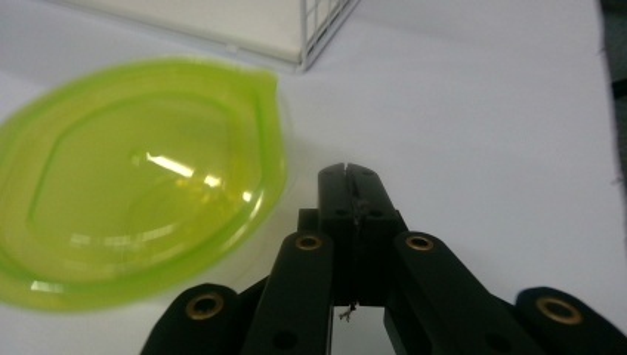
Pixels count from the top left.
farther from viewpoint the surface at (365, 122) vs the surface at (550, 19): surface at (550, 19)
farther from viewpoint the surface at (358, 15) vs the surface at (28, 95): surface at (358, 15)
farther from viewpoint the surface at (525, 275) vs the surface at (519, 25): surface at (519, 25)
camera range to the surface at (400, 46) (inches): 10
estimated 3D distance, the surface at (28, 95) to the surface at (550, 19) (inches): 16
